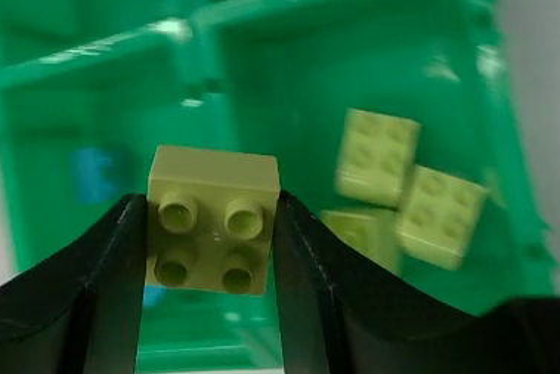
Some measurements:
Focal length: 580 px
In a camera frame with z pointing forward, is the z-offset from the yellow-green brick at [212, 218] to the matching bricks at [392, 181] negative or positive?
positive
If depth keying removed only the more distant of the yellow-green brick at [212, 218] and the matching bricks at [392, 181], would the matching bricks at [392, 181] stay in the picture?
no
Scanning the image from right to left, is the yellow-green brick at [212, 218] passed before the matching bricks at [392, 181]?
no
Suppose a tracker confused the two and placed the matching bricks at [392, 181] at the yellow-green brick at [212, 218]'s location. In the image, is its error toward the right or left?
left
